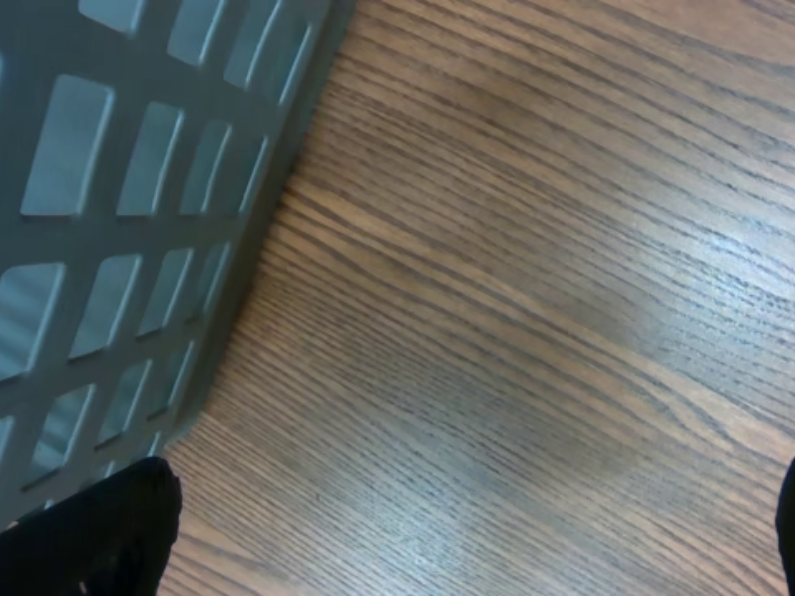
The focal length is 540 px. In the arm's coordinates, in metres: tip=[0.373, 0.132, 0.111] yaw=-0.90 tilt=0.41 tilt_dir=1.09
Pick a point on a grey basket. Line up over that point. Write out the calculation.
Grey basket: pixel (121, 106)
Going straight down, the gripper lands at: (514, 361)
Offset right in the image ≈ -0.070 m
Offset up in the image ≈ 0.071 m
Image right, in the arm's axes = (cos(yaw), sin(yaw)) = (cos(-0.90), sin(-0.90)) = (0.622, -0.783)
Image up, in the arm's axes = (-sin(yaw), cos(yaw)) = (0.783, 0.622)
Move = offset right · image right + offset up · image up = -0.070 · (0.622, -0.783) + 0.071 · (0.783, 0.622) = (0.012, 0.099) m
Goal = tip + move = (0.373, 0.132) + (0.012, 0.099) = (0.385, 0.231) m
Distance to move = √(0.012² + 0.099²) = 0.100 m
Lined up before the move (within 0.02 m)? 0.100 ≥ 0.02, so no
